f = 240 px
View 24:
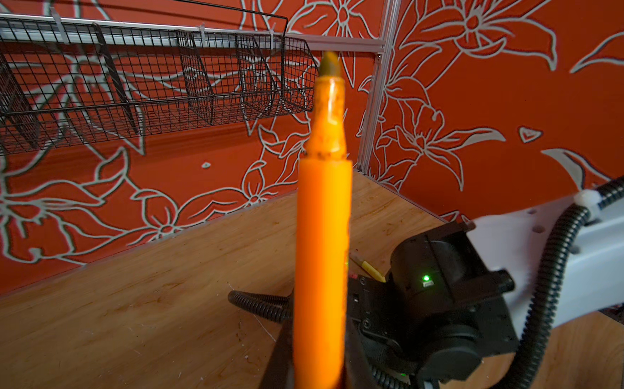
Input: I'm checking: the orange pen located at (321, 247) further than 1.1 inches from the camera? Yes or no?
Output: Yes.
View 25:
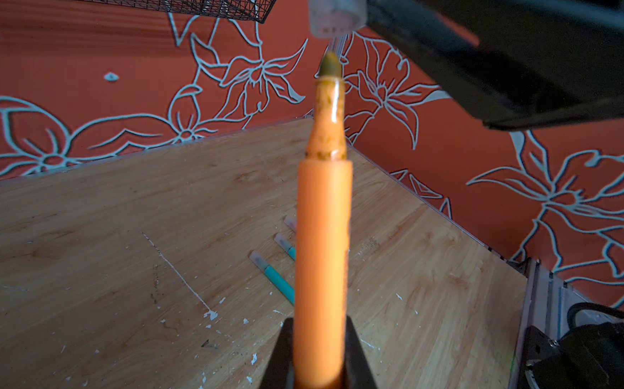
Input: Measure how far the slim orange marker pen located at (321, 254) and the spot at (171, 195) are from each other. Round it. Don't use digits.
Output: Eighteen inches.
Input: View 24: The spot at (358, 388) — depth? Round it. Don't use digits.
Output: Three inches.
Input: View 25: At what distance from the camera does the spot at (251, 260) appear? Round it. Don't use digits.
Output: Fifteen inches.
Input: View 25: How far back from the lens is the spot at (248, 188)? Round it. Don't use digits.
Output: Twenty inches.
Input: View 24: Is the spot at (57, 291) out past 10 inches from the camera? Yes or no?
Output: Yes.
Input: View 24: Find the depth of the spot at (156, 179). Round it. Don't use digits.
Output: Twenty-one inches.
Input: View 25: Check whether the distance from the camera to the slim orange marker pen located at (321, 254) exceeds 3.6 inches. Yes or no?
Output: No.
